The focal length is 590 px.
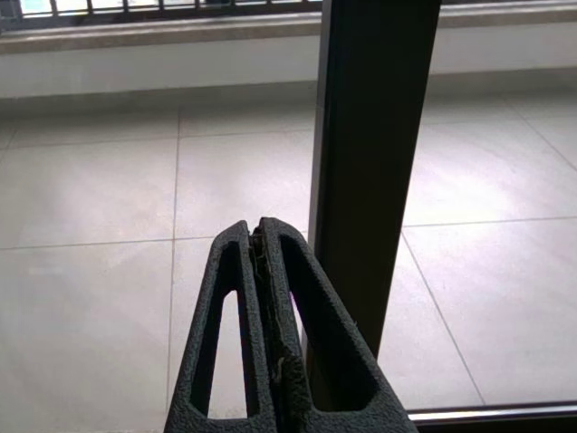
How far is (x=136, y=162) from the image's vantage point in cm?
180.4

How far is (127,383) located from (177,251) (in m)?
0.43

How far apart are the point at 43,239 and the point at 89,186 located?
0.876ft

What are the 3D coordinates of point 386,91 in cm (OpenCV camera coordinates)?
(9.4, -12.3, 60.5)

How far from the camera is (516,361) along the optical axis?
4.230ft

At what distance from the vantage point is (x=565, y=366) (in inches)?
50.63

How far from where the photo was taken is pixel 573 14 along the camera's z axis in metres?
2.25

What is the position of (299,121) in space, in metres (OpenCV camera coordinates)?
(0.029, -0.327, 2.069)

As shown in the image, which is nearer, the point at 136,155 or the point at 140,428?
the point at 140,428

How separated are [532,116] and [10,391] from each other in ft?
6.10

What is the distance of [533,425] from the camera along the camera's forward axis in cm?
103.6

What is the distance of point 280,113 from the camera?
210.8 centimetres

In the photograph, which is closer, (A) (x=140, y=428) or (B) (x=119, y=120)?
(A) (x=140, y=428)

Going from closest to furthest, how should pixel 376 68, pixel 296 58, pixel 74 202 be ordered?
pixel 376 68, pixel 74 202, pixel 296 58

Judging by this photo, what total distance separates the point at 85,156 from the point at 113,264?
1.784 ft

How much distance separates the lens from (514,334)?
1347 mm

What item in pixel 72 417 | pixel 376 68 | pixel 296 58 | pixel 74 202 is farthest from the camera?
pixel 296 58

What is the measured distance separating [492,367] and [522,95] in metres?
1.28

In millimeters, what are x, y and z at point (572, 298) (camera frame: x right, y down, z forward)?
(660, 196, 1445)

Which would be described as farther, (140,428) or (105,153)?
(105,153)

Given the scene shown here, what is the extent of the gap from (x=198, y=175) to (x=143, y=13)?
79.7cm

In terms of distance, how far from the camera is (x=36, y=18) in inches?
81.98

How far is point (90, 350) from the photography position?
1206mm
